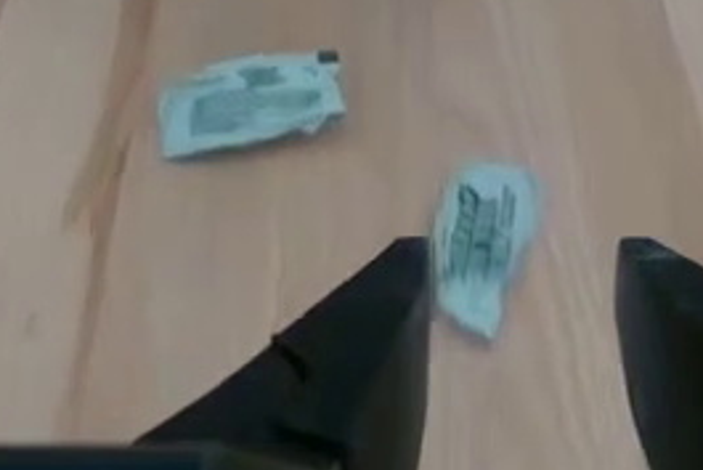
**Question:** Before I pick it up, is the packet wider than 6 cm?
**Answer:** No.

